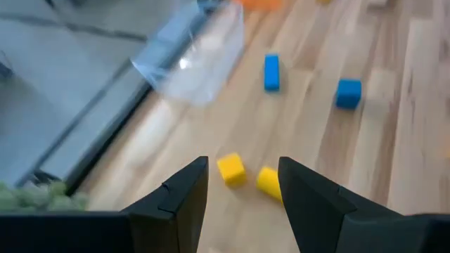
If the image were cropped to keep only x < width / 2, would the blue cube at (349, 91) be cut out?
Yes
Dragging the blue cube at (349, 91) to the right in the image: away from the centre or toward the centre?
Away from the centre
Looking from the bottom of the picture upward, is the yellow block at (230, 165) seen earlier than the blue cube at (349, 91)?
Yes
